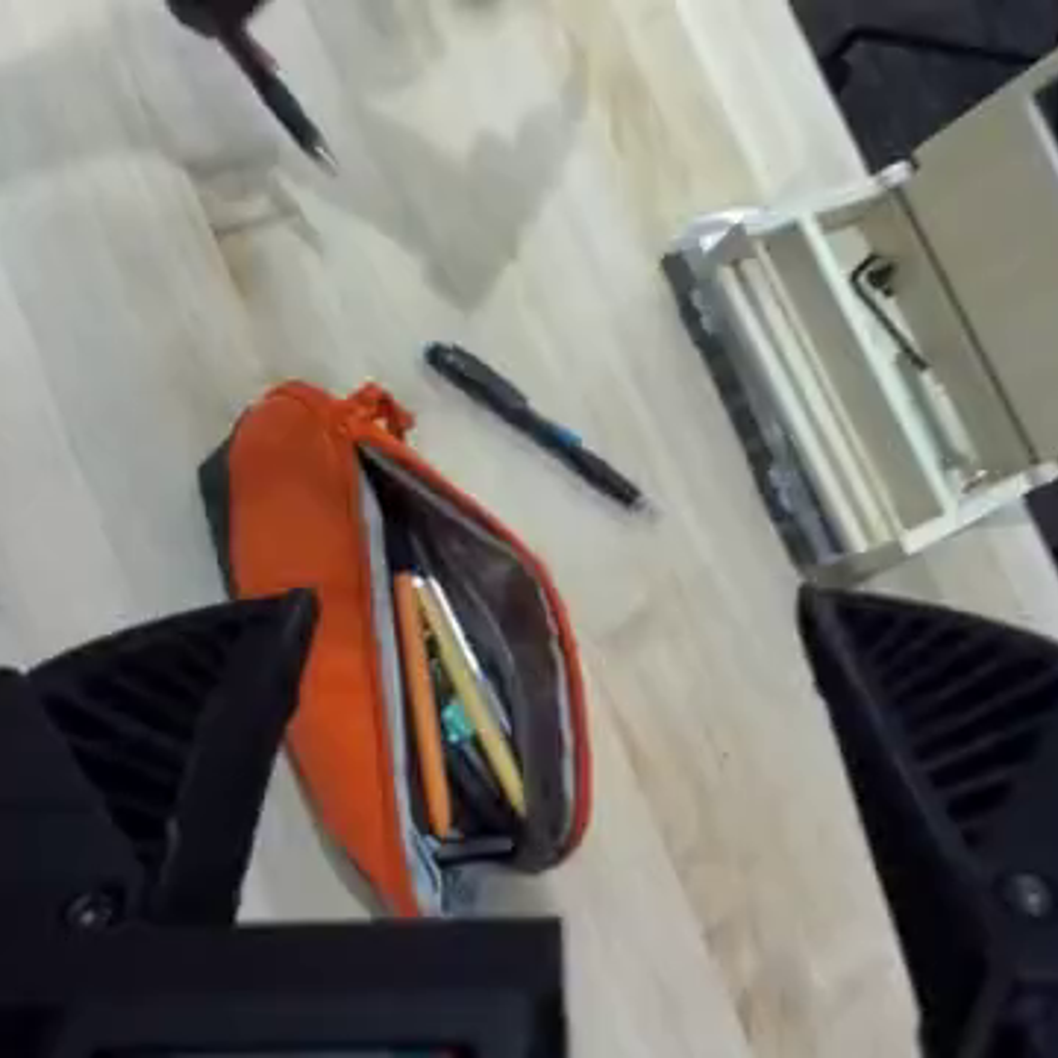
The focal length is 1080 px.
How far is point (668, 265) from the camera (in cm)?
59.5
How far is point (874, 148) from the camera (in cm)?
187.8
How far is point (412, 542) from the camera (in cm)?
45.6
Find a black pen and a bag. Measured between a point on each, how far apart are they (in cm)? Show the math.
Black pen: pixel (454, 362), depth ≈ 52.3 cm
Bag: pixel (342, 524), depth ≈ 40.8 cm
Offset in the image plane ≈ 8.4 cm
Depth offset = 52.3 − 40.8 = 11.5 cm
Distance = √(offset in the image plane² + depth offset²) = √(8.4² + 11.5²) = 14.2 cm
